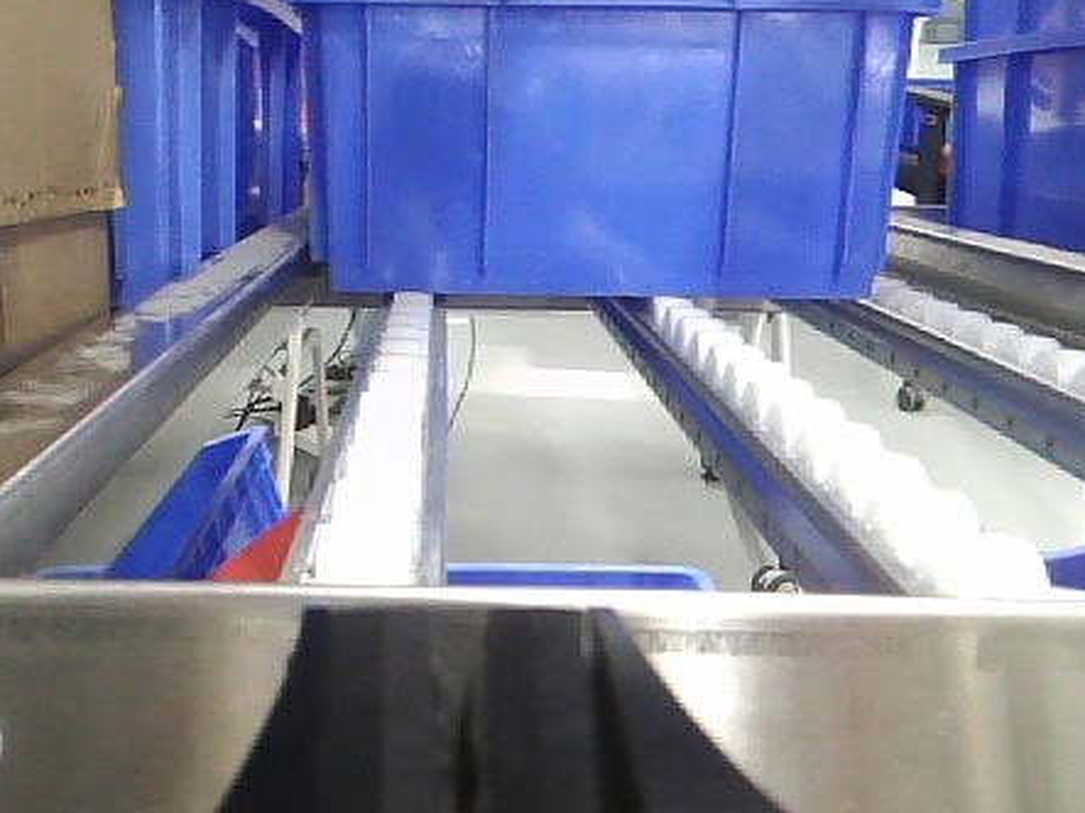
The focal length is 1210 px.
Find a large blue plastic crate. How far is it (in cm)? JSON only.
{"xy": [608, 118], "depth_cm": 66.9}
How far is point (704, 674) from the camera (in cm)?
20.7
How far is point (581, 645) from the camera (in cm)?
10.1
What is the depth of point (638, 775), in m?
0.084
